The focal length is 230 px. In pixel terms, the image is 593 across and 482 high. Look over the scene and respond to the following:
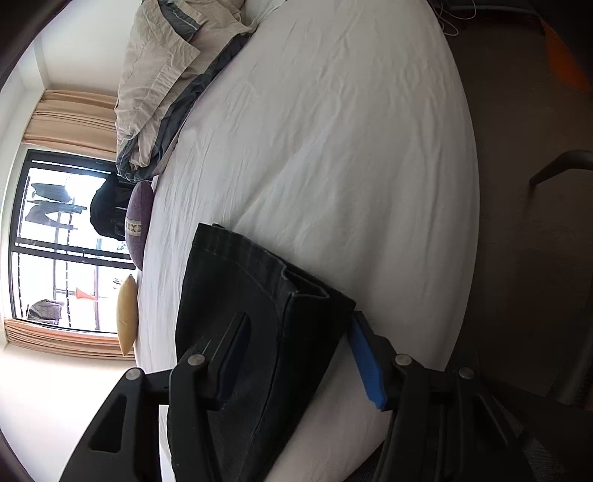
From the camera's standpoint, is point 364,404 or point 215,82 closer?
point 364,404

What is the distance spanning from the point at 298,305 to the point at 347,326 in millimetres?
26

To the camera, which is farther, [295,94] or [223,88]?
[223,88]

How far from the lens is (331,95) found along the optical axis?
0.138 meters

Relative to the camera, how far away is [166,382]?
0.202ft

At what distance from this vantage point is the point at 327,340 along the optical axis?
4.10 inches

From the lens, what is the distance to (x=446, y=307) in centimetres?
8.0

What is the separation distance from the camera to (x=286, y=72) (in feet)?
0.648

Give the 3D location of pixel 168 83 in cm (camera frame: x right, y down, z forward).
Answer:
(-42.6, -56.7, 51.1)

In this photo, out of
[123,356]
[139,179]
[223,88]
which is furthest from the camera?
[123,356]

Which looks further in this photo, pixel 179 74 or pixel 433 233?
pixel 179 74

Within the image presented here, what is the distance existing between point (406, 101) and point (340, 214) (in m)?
0.078

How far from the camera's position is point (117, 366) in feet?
5.156

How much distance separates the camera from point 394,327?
3.67 inches

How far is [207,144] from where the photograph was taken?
35.4 centimetres

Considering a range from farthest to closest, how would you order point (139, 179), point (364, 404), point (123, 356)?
point (123, 356) > point (139, 179) > point (364, 404)

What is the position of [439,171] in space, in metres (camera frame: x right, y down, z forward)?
(0.065, -0.038, 0.084)

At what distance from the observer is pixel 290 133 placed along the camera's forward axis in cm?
16.6

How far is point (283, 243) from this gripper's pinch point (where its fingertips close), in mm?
49

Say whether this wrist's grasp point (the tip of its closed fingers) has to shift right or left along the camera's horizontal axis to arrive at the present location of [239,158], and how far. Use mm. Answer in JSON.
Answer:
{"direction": "left", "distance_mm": 63}

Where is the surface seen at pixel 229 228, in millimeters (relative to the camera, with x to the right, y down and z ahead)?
(-64, -25, 213)

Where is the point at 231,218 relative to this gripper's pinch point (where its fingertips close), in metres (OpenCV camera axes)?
(-0.063, -0.072, 0.084)

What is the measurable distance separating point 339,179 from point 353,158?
0.014 m

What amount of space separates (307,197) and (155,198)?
0.988 meters

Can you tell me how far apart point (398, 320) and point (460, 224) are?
0.050 m

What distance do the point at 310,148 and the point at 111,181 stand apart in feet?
7.767

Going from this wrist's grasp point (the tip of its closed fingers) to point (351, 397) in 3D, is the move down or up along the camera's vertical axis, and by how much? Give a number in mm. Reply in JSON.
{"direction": "down", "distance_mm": 39}
